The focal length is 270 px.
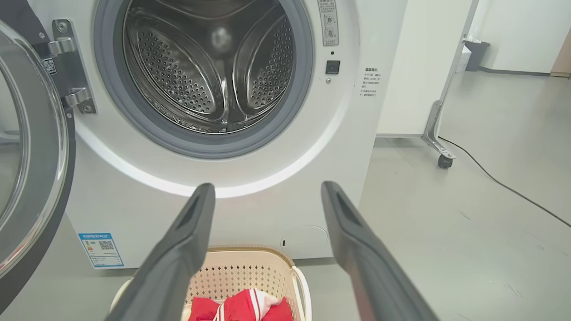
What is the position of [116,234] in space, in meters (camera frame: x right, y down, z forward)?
(-0.346, 0.153, 0.524)

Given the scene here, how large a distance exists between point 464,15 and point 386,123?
463mm

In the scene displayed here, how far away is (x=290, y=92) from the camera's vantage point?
434 millimetres

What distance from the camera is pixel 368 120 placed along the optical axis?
0.47 meters

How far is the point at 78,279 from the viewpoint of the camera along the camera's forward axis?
559mm

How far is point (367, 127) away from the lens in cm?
47.4

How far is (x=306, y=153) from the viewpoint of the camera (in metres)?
0.49

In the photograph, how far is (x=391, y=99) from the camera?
3.731 feet

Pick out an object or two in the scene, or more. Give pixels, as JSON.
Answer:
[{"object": "black cable", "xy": [530, 200]}]

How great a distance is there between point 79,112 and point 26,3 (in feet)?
0.54

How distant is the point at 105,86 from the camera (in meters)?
0.39

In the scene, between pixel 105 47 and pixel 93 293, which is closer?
pixel 105 47

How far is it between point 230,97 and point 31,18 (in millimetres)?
285

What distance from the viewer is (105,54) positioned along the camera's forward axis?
37.3cm

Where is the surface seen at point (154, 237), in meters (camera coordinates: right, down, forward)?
(-0.273, 0.161, 0.543)

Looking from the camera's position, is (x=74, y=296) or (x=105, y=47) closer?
(x=105, y=47)

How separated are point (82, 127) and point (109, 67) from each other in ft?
0.36
